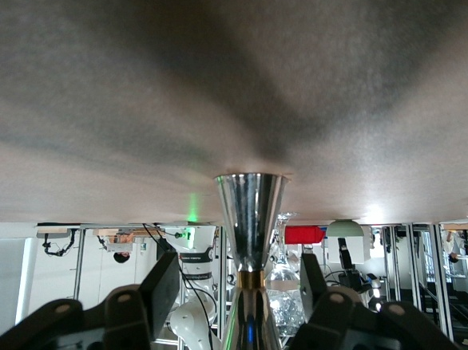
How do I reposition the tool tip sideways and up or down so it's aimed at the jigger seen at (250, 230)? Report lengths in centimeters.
Just 0.7cm right and 2.8cm up.
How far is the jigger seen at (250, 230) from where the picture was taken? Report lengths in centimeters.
Looks like 15.6cm.
